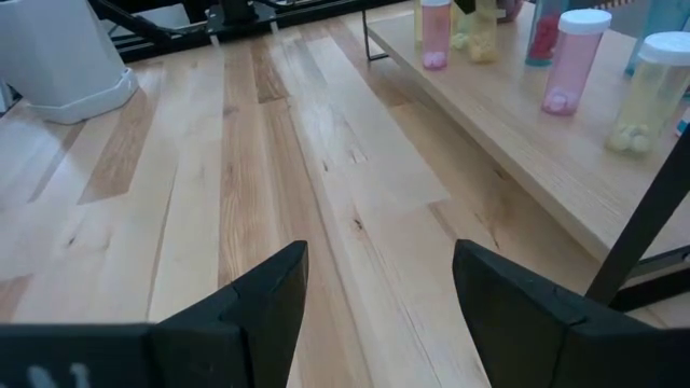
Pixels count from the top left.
Name the horizontal side of the pink bottle @ x=432, y=25, as seen in the picture, where the gripper is. left
Say the small yellow bottle @ x=482, y=26 slides left. Does it end up farther from the gripper? nope
